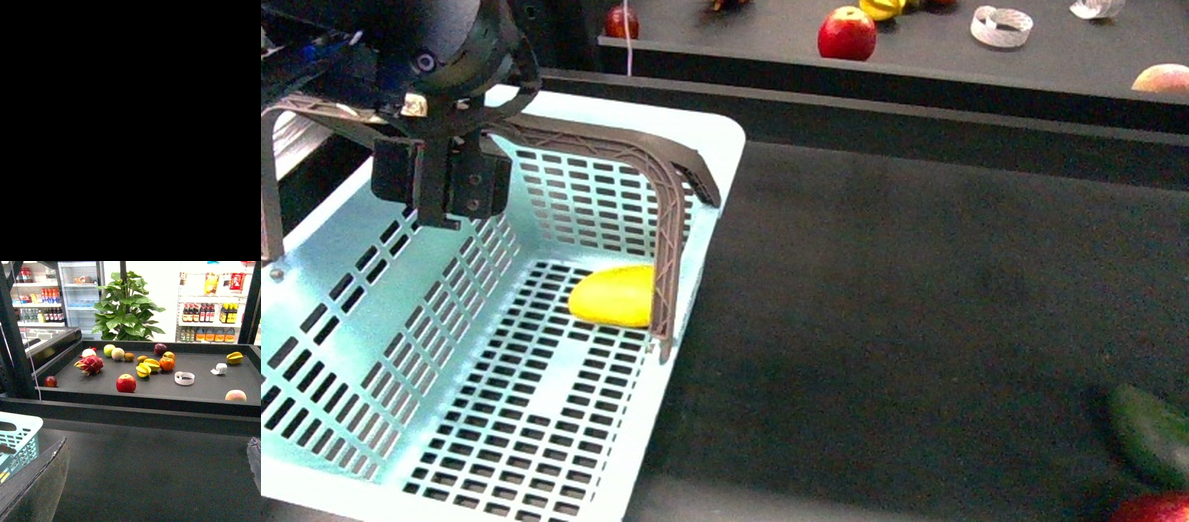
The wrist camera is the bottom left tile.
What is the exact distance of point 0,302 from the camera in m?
0.75

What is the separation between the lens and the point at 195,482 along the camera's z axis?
0.60 metres

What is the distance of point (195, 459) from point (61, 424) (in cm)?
51.5

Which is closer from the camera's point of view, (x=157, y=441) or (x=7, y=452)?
(x=7, y=452)

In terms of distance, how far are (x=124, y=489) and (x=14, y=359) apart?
65.5 centimetres

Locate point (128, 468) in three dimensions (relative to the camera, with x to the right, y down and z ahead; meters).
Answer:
(-0.004, 0.232, 0.650)

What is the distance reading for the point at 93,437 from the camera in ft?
2.54

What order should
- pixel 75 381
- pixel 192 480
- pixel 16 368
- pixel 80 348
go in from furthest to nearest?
pixel 80 348, pixel 75 381, pixel 16 368, pixel 192 480

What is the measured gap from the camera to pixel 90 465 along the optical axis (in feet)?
2.17

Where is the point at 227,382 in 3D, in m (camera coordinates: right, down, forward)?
(0.513, -0.047, 1.128)

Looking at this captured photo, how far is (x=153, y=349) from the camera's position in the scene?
1.54 m

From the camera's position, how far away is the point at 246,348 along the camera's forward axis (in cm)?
144.2

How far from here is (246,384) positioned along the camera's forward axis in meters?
1.10

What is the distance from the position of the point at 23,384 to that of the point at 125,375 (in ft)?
1.45

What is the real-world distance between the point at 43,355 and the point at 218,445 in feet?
3.23

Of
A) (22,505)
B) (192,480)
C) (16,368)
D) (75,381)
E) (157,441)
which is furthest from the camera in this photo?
(75,381)

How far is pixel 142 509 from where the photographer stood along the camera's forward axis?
1.766 ft

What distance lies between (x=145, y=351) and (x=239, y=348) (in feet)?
2.11

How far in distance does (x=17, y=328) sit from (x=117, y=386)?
474 millimetres

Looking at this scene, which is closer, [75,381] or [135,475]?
[135,475]

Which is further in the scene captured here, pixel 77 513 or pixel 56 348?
pixel 56 348

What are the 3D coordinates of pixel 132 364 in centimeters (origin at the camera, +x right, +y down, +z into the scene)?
(1.6, -16.5, 135.9)

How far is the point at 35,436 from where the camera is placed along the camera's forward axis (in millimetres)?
552
